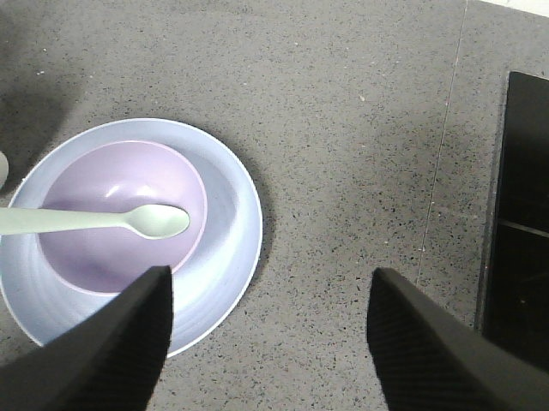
Operator: Please report the distance between the fingertips and the purple bowl.
Robot: around 12.6 inches
Operator: Compared with the jaws, is the spoon at (155, 222) on the left or the right?
Robot: left
